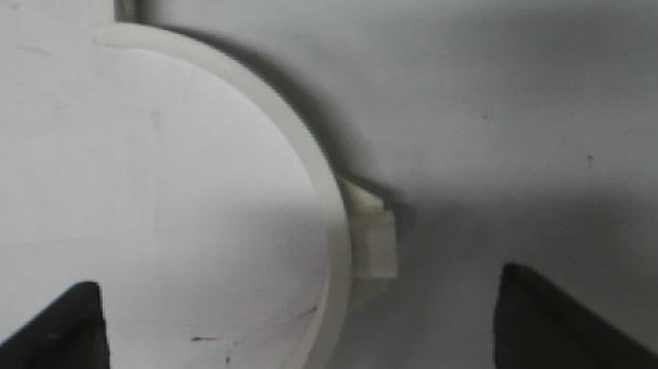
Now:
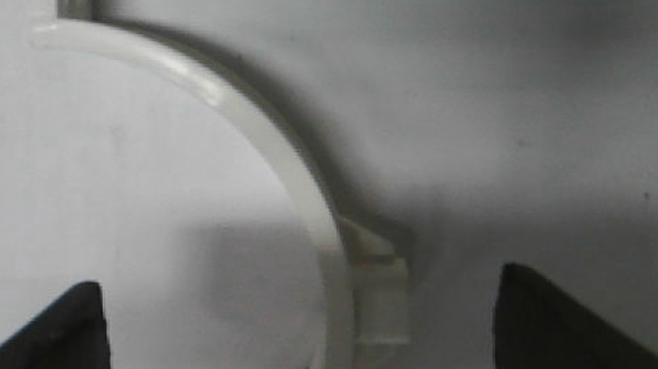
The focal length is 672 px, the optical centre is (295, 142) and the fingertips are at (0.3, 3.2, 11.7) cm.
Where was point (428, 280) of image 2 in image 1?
[413, 232]
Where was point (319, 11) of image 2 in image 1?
[319, 16]
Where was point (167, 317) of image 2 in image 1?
[198, 269]
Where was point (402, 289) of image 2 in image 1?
[391, 234]
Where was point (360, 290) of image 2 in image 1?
[356, 237]
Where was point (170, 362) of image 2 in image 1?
[201, 307]
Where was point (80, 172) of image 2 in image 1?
[126, 150]
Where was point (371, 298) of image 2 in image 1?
[365, 242]
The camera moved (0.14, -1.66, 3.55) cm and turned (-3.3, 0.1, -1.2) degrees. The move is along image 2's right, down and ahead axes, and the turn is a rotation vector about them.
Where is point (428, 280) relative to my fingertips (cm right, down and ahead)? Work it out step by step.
Match in image 1: (413, 232)
Lens distortion: small
With the camera's turn undone = (413, 232) rotated by (3.3, -0.1, 1.2) degrees = (410, 195)
Parallax in y = 195 - 280 = -85 px
Pixels from centre = 195 - 142 = 53 px
Depth = (focal length * move down - pixels from centre * move ahead) / parallax = (672 * (-1.66) - 53 * 3.55) / (-85) = (-1115.52 - 188.15) / (-85) = -1303.67 / (-85) = 15.3 cm
Right of the camera = (x - centre x) * depth / focal length = (428 - 295) * 15.3 / 672 = 3.0 cm
Down from the camera = (y - centre y) * depth / focal length = (280 - 142) * 15.3 / 672 = 3.1 cm
From the fingertips = (right, down, depth) - fingertips = (3.0, 3.1, 15.3) - (0.3, 3.2, 11.7) = (2.7, -0.1, 3.6) cm
Would the fingertips close on that exact spot? no
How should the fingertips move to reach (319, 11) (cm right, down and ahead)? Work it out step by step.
Match in image 1: (319, 16)
Lens distortion: small
With the camera's turn undone = (319, 16) rotated by (3.3, -0.1, 1.2) degrees = (321, -24)
Parallax in y = -24 - 11 = -35 px
Pixels from centre = -24 - 142 = -166 px
Depth = (focal length * move down - pixels from centre * move ahead) / parallax = (672 * (-1.66) - (-166) * 3.55) / (-35) = (-1115.52 - (-589.3)) / (-35) = -526.22 / (-35) = 15.0 cm
Right of the camera = (x - centre x) * depth / focal length = (319 - 295) * 15.0 / 672 = 0.5 cm
Down from the camera = (y - centre y) * depth / focal length = (11 - 142) * 15.0 / 672 = -2.9 cm
From the fingertips = (right, down, depth) - fingertips = (0.5, -2.9, 15.0) - (0.3, 3.2, 11.7) = (0.2, -6.1, 3.3) cm
Would the fingertips close on that exact spot? no
